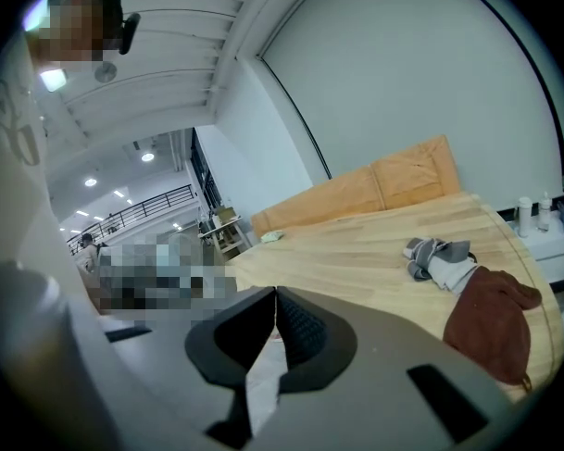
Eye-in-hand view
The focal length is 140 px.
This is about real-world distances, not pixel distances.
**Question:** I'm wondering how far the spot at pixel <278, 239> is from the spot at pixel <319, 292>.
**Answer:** 76.5 cm

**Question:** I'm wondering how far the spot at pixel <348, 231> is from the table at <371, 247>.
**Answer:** 22.0 cm

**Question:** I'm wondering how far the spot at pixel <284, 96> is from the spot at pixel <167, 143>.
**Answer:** 568.3 cm

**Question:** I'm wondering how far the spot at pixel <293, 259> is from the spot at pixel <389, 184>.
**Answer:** 63.4 cm

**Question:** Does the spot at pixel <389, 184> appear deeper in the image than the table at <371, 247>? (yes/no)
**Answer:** Yes

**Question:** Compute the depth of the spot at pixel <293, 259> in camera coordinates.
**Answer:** 61.5 cm

